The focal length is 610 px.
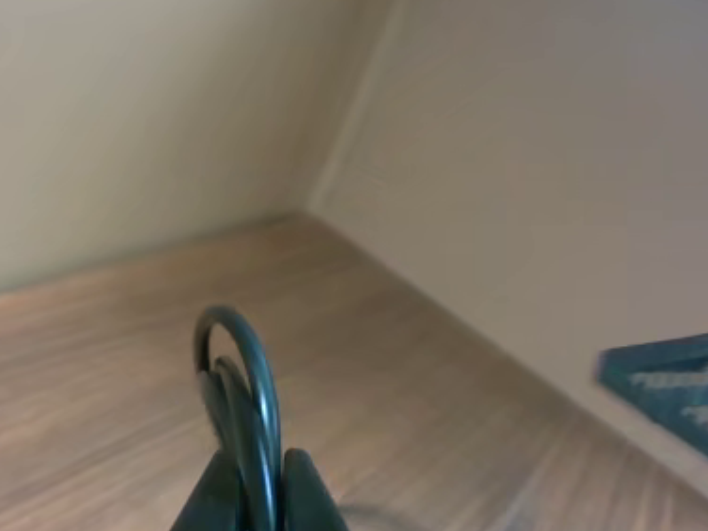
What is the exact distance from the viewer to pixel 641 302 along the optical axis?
818mm

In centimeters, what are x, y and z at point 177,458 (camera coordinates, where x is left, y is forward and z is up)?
(15.9, 53.4, -17.4)

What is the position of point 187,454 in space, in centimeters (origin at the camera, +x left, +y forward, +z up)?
(15.3, 54.2, -17.3)

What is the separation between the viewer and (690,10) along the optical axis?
0.728 m

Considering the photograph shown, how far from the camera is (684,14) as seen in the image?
73.0cm

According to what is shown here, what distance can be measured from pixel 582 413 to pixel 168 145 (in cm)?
64.9

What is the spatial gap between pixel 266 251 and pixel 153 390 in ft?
1.135

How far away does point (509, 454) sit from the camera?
0.734 meters

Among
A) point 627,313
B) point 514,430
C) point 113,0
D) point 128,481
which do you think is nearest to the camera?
point 128,481

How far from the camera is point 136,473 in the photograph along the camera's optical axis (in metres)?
0.503

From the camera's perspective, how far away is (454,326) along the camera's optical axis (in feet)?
3.041

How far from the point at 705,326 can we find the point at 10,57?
0.808 m

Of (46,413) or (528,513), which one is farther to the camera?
(528,513)

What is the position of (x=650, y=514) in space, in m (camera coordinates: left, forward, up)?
(-0.335, 0.751, -0.286)

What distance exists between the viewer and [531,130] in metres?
0.844

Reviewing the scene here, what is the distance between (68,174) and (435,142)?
52.8 cm

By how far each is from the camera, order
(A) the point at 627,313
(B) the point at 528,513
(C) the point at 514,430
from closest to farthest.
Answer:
(B) the point at 528,513 → (C) the point at 514,430 → (A) the point at 627,313

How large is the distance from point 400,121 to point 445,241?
0.194m

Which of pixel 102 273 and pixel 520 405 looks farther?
pixel 520 405

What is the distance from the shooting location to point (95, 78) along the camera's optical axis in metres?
0.569

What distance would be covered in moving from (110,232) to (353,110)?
446 mm

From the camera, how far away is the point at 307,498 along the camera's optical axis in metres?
0.075

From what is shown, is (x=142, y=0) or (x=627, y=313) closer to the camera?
(x=142, y=0)
